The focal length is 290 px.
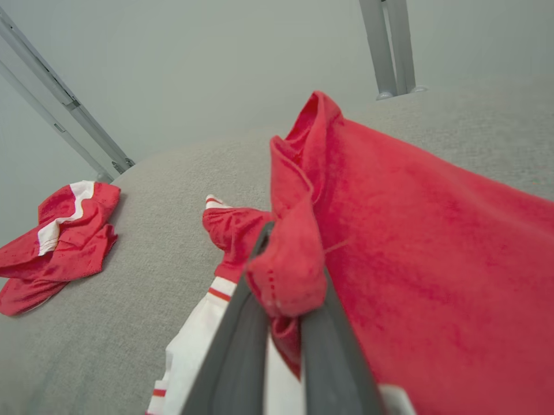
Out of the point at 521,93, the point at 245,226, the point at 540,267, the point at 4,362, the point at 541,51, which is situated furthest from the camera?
the point at 541,51

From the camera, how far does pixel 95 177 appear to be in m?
1.05

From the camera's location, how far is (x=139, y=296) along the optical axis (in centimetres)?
26.0

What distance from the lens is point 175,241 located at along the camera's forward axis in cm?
29.5

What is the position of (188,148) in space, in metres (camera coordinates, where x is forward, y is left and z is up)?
(0.521, 0.163, 0.108)

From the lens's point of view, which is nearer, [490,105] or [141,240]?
[490,105]

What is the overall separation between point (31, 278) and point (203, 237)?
26.1 cm

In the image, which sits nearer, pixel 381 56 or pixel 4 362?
pixel 4 362

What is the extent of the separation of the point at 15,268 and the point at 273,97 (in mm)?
629

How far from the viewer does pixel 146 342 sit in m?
0.22

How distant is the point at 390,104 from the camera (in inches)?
13.21

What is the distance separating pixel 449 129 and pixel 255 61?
56.1 centimetres

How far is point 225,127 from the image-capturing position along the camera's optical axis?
2.849ft

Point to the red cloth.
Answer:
[453,259]

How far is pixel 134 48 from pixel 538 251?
945 mm

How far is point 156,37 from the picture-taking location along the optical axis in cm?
72.5

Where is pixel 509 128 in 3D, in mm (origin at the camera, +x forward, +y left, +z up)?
(222, -186, 63)

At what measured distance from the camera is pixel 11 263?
34.1 cm
